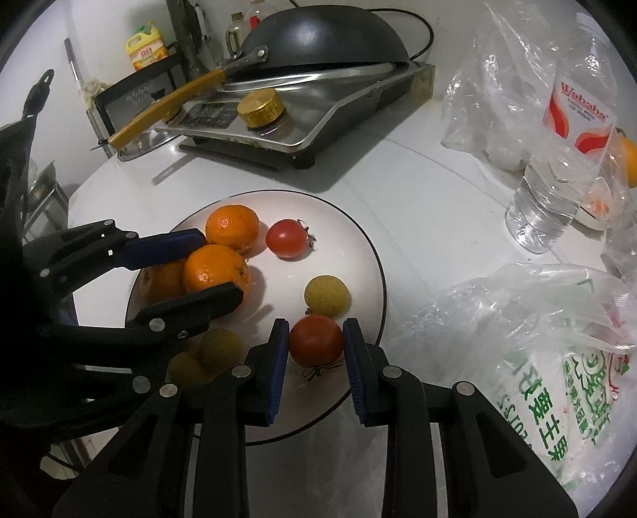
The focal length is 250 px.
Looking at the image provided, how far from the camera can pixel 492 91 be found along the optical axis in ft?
0.514

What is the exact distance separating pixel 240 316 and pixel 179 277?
0.048 metres

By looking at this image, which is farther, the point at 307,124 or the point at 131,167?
the point at 131,167

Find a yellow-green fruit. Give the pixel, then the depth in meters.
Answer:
(327, 297), 0.135 meters

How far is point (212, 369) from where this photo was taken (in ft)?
0.395

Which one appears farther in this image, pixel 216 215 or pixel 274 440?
pixel 216 215

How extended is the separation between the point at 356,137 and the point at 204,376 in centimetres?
30.5

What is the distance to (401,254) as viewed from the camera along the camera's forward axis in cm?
17.7

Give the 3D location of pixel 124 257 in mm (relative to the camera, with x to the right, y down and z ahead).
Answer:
(-109, -2, 109)

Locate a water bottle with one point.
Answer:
(557, 191)

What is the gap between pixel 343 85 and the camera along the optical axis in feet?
0.700

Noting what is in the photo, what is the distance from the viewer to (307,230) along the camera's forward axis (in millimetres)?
172

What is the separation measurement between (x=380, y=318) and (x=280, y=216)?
0.109 meters

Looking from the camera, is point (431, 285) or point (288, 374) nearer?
point (288, 374)

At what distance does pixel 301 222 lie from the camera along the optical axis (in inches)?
7.05

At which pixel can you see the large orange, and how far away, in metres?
(216, 269), 0.128 metres

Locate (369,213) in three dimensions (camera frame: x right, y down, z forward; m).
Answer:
(0.047, -0.040, 0.206)

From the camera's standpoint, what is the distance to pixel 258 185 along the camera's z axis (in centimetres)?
24.7

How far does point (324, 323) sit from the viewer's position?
11.5cm

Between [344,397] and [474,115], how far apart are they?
1.026 ft
